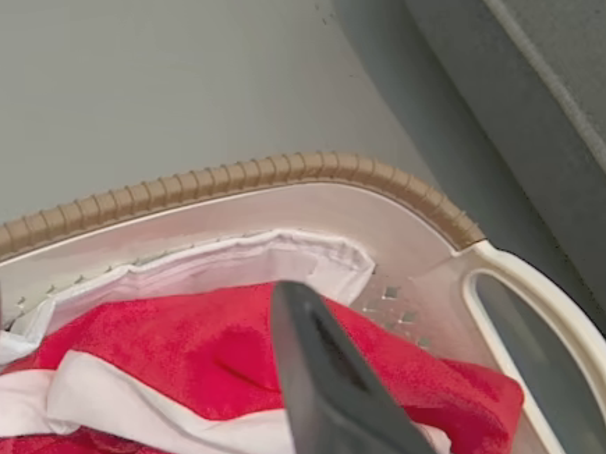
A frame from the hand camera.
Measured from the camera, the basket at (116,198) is 10.3 inches away.
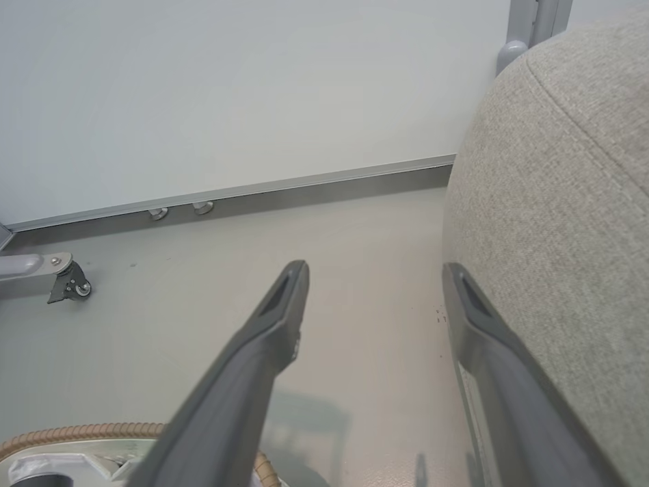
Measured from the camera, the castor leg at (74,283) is 25.1 inches away.
